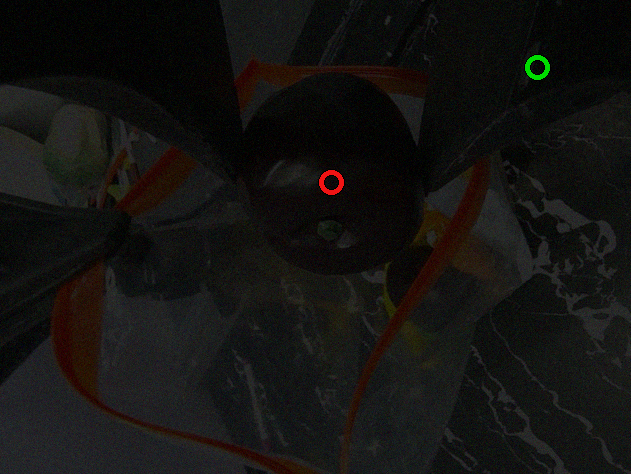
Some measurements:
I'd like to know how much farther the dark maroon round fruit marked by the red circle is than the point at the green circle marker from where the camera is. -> 5.3 centimetres
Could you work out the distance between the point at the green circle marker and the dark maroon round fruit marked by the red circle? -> 6.2 centimetres
